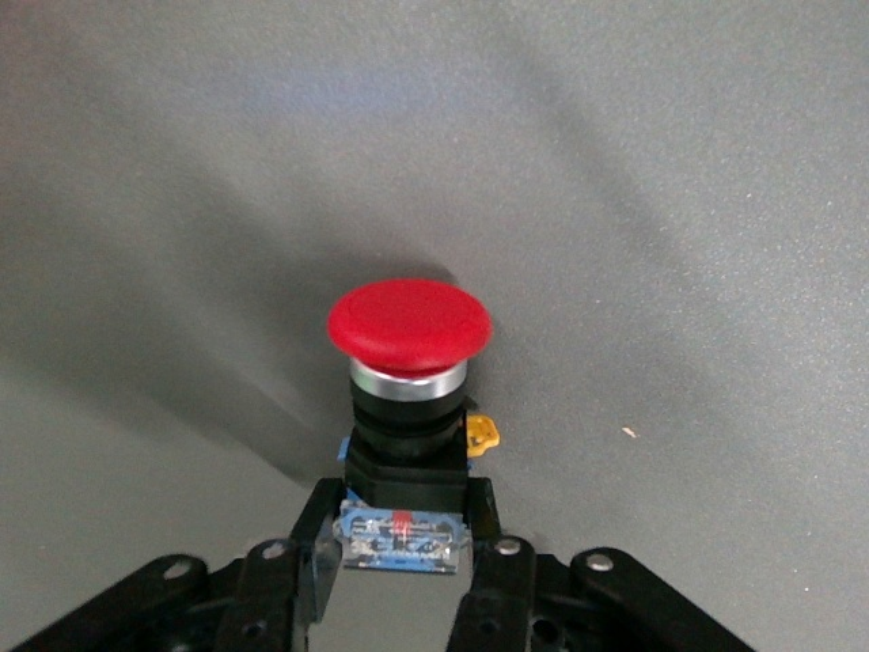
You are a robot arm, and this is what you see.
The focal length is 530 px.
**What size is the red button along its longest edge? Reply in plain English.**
3.7 cm.

